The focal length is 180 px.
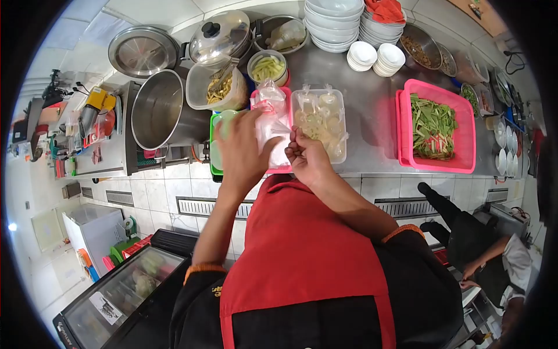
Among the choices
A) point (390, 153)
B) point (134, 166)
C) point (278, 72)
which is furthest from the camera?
point (134, 166)

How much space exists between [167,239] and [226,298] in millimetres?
2024

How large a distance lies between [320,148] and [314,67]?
1.382ft

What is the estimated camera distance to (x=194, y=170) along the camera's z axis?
5.589ft

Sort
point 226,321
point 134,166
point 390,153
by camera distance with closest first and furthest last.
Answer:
point 226,321 < point 390,153 < point 134,166

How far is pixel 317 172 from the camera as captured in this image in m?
0.31

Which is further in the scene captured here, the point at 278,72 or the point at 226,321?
the point at 278,72

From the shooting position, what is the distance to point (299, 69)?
1.857ft

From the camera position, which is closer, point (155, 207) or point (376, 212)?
point (376, 212)

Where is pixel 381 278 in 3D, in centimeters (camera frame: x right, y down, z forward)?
(12.6, 12.0, 17.1)

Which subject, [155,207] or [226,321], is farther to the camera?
[155,207]

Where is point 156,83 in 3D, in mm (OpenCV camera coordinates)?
(-716, -570, 740)

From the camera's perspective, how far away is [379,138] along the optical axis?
563 mm

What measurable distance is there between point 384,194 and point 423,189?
47.7cm

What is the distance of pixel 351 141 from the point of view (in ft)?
1.89

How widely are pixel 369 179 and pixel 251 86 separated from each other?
1290 mm

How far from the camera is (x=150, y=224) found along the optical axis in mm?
2060

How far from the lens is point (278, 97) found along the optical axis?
0.47 metres

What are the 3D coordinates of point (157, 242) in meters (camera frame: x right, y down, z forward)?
(-1.408, 0.706, 1.618)

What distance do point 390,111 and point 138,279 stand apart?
2247 mm

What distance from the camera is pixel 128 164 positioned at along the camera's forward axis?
797mm

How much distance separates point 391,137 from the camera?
0.55 meters

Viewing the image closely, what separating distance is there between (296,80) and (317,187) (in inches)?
18.12
